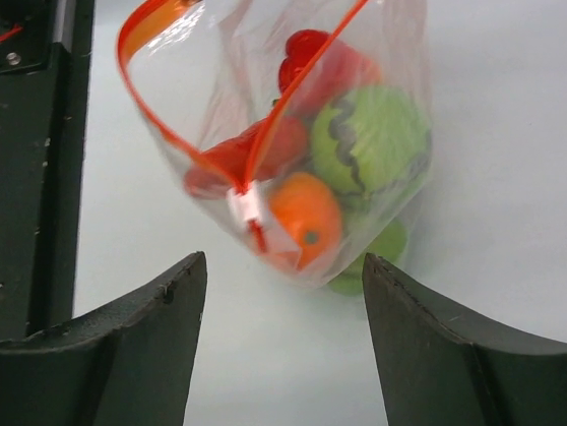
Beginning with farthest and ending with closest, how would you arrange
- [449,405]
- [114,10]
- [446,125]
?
1. [114,10]
2. [446,125]
3. [449,405]

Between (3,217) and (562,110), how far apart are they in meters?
0.554

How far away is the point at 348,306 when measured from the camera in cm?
32.4

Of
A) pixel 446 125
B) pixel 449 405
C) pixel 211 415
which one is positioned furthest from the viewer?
pixel 446 125

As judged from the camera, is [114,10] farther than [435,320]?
Yes

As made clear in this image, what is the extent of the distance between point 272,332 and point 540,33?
408mm

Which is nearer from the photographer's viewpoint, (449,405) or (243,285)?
(449,405)

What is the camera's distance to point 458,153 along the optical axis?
1.204ft

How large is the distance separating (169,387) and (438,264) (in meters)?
0.275

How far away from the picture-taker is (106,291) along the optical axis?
0.355m

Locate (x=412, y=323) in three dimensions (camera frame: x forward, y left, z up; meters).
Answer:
(0.092, -0.030, -0.026)

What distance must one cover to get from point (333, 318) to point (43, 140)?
35.9cm

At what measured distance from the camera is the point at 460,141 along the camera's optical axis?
1.217 feet

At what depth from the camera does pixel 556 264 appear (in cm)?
31.8

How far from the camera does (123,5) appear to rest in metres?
0.505

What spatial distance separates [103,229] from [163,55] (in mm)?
211

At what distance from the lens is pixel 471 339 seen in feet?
0.236

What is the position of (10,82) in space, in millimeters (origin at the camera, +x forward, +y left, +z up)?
(469, 322, 153)

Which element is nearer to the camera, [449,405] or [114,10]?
[449,405]

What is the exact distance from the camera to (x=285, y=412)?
29.8 cm

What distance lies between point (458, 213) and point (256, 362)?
0.213 m

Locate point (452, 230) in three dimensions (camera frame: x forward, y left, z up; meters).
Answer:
(0.339, -0.145, -0.015)

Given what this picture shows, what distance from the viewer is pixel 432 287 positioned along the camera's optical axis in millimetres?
322
